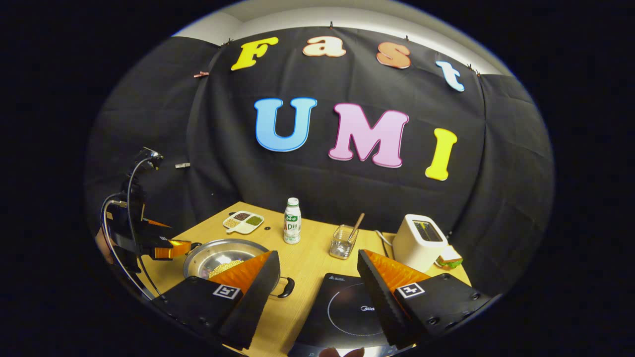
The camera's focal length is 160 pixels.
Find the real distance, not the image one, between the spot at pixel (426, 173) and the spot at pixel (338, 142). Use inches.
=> about 20.7 in
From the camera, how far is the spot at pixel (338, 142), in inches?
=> about 31.1 in
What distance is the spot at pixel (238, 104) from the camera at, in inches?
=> about 29.0 in
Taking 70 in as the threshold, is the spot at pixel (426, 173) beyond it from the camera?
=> no
